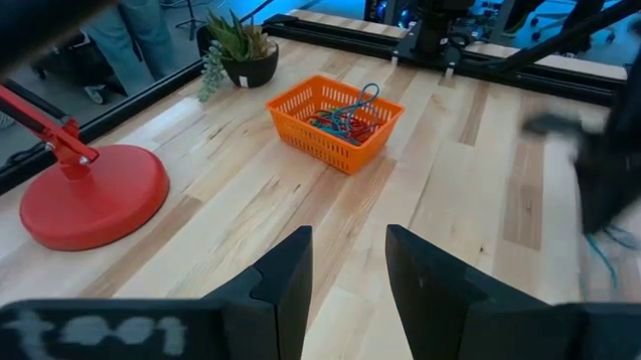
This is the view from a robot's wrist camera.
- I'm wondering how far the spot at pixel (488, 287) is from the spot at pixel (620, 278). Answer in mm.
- 366 millimetres
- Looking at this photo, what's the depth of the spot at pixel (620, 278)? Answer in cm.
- 31.2 centimetres
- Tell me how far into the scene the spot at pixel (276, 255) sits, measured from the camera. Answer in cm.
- 8.1 centimetres
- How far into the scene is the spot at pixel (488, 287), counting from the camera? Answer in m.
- 0.065 metres
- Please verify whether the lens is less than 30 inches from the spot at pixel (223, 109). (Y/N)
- Y
